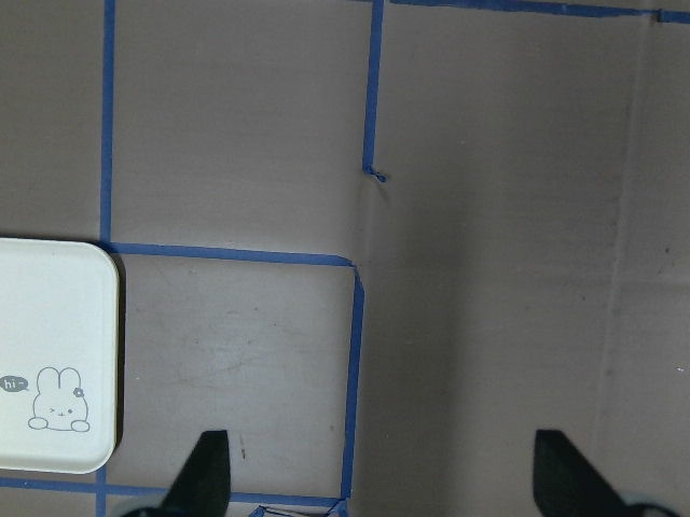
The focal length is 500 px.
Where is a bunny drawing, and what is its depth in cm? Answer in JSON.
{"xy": [60, 409], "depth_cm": 48.3}
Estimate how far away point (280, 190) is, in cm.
46.6
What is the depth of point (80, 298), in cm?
47.3
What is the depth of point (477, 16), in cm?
45.2
